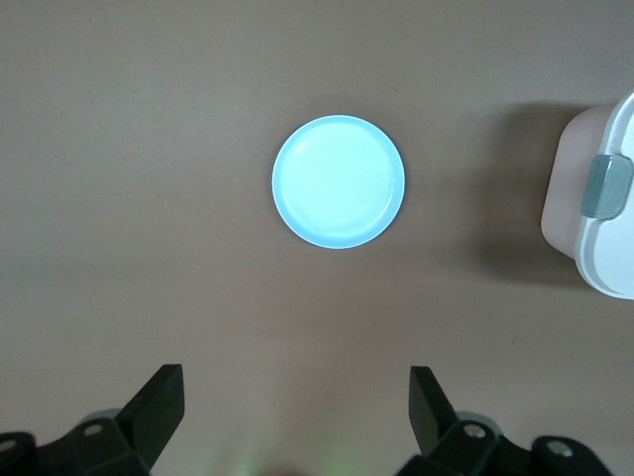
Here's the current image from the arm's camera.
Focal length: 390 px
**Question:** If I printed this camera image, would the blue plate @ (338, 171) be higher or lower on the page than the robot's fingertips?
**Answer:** higher

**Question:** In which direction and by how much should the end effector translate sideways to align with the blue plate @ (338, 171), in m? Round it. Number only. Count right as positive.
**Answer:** 0.04

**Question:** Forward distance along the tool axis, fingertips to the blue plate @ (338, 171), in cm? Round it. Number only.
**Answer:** 39

